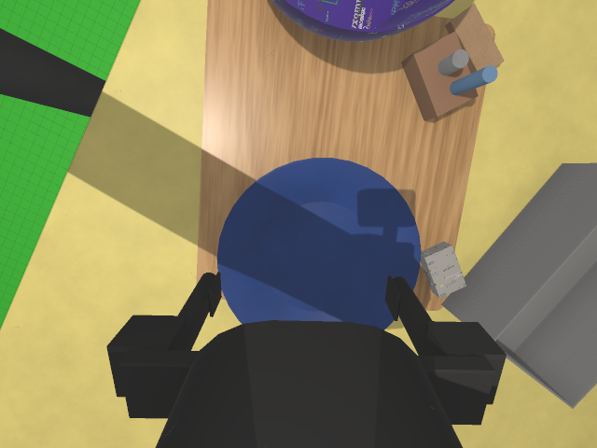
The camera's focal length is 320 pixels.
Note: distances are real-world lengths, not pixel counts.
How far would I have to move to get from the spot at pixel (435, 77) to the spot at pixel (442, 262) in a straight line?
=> 23 cm
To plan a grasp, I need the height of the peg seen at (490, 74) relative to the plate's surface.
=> 6 cm
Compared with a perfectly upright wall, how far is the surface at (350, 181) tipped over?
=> 70 deg
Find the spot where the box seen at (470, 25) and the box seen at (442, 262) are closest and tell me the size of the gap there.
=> 21 cm
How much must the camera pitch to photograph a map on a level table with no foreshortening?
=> 12 deg
